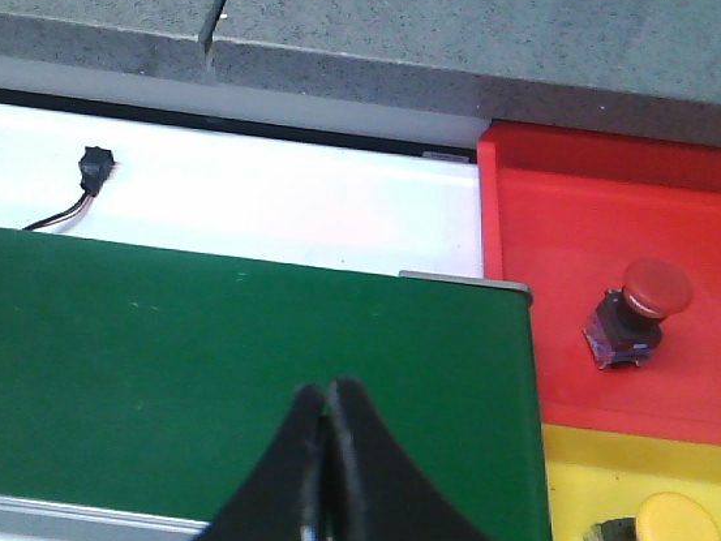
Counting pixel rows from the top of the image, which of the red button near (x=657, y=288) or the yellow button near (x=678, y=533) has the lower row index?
The red button

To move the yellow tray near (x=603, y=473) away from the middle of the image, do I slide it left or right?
Right

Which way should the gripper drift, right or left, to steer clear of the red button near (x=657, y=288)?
Left

